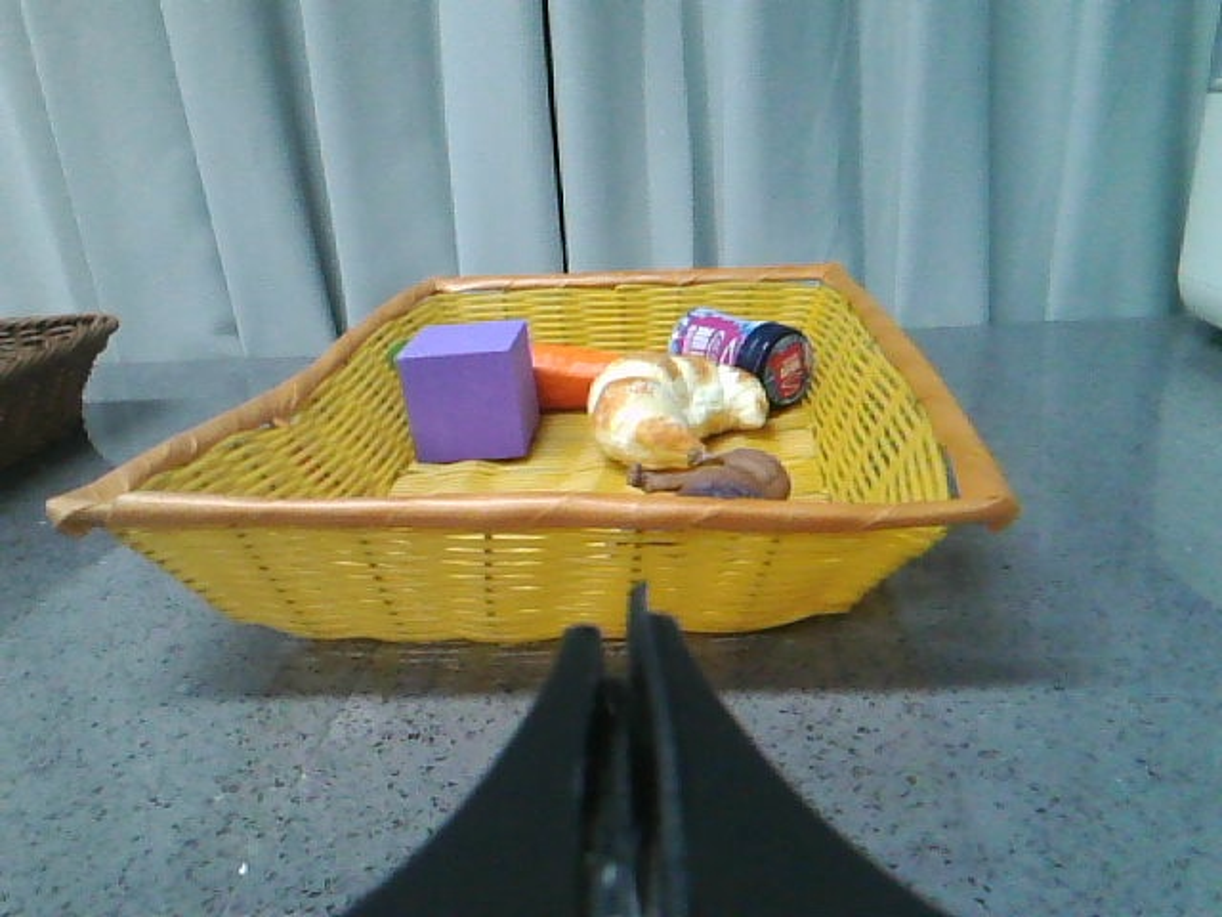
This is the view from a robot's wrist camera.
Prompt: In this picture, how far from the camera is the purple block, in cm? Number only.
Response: 47.7

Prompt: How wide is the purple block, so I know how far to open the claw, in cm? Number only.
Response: 7.0

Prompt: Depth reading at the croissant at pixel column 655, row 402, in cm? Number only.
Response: 45.9

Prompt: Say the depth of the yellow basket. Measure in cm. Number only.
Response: 27.6

